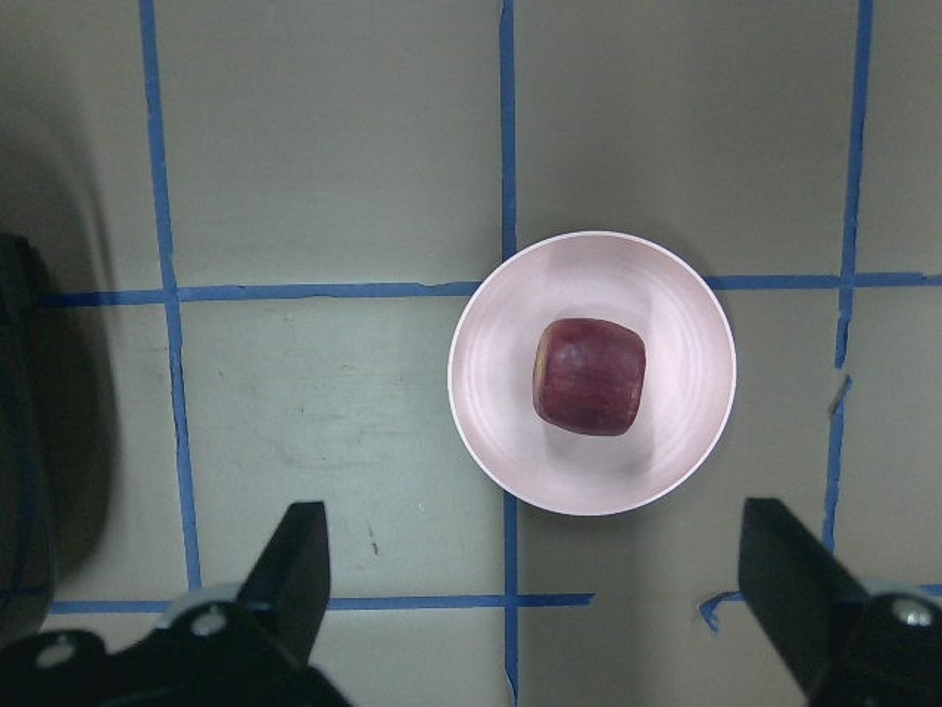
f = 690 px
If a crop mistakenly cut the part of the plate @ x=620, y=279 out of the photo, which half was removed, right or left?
right
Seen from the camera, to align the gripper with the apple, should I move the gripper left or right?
right
